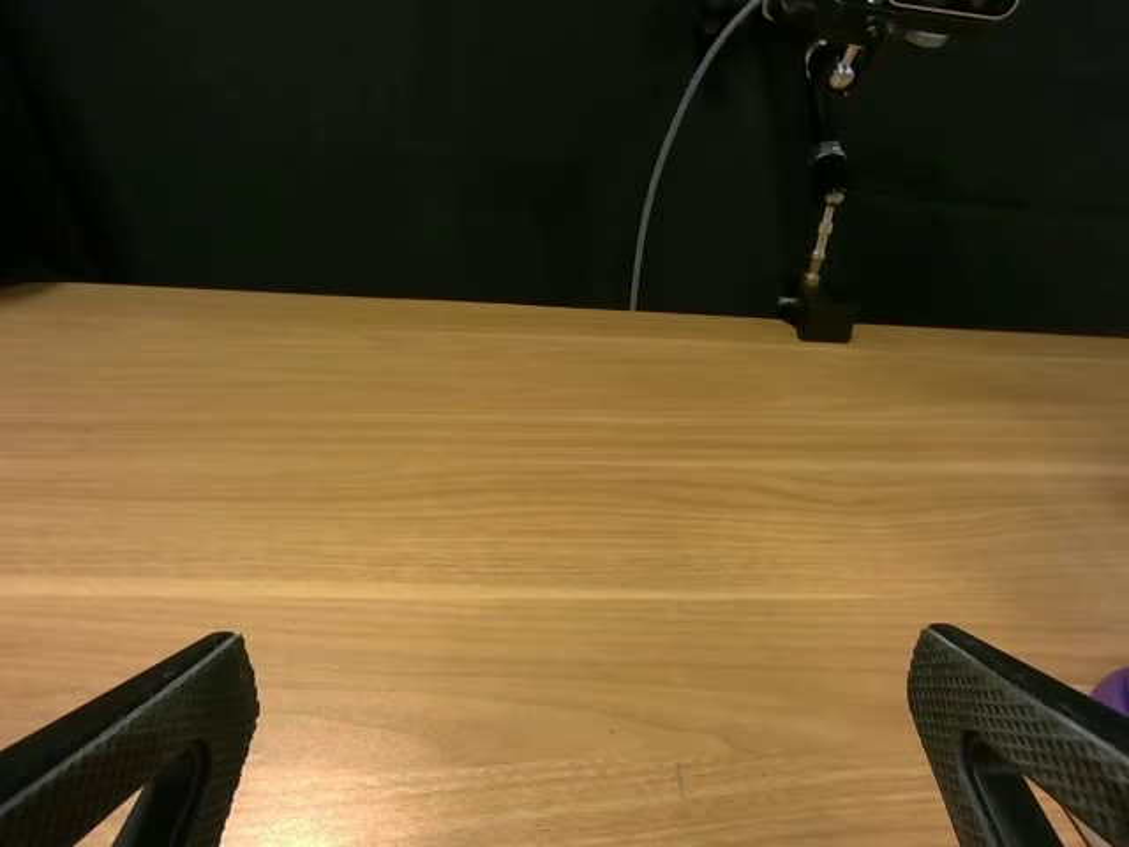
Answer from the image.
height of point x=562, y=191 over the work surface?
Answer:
8.3 centimetres
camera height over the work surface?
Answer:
22.3 centimetres
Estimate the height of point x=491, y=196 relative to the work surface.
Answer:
7.5 centimetres
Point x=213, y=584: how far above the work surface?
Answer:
0.0 centimetres
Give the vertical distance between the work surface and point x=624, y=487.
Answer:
0.0 centimetres
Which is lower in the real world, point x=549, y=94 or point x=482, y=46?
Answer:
Point x=549, y=94
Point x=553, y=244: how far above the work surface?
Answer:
3.3 centimetres
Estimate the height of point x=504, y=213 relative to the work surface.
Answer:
5.9 centimetres
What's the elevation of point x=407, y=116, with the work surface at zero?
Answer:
13.8 centimetres
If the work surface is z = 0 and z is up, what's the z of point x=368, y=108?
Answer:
14.3 centimetres
